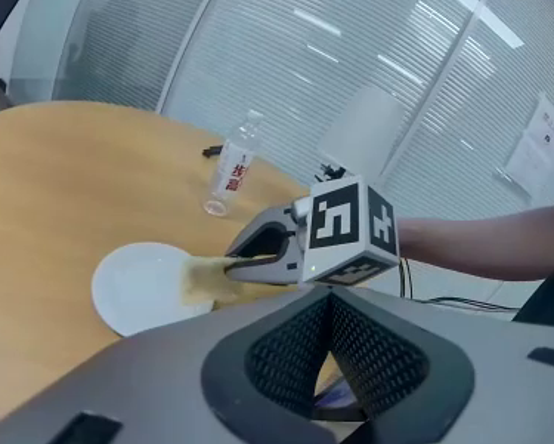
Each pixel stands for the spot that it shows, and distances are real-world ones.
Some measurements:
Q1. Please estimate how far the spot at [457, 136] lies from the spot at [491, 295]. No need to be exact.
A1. 114 centimeters

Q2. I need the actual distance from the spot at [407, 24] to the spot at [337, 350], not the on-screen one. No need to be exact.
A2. 112 centimeters

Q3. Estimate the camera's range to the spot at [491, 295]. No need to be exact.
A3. 107 centimeters

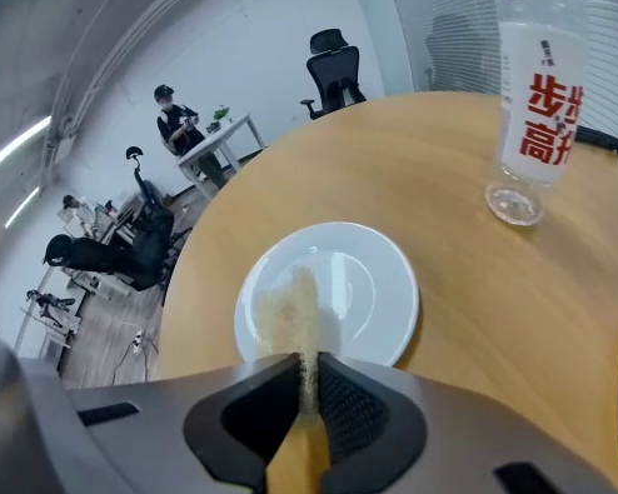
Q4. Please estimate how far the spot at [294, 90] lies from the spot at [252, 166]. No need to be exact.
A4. 279 centimeters

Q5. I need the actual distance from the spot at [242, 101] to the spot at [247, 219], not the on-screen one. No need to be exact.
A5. 320 centimeters

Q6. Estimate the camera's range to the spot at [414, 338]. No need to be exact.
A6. 11 centimeters

